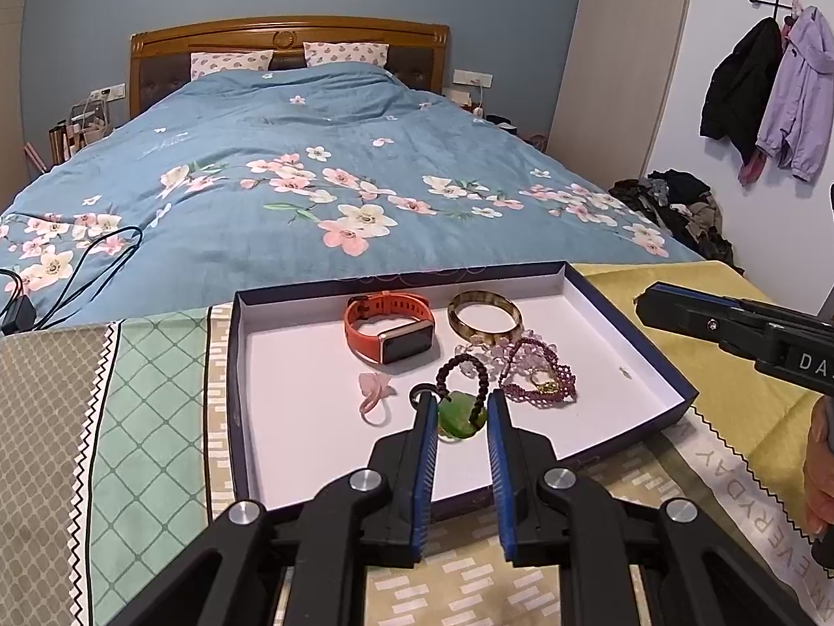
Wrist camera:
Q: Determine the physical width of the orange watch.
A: ~6.2 centimeters.
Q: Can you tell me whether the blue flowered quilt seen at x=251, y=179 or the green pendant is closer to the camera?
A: The green pendant.
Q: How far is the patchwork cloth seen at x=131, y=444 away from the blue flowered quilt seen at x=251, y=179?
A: ~52.9 centimeters.
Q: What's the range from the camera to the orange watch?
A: ~26.1 centimeters.
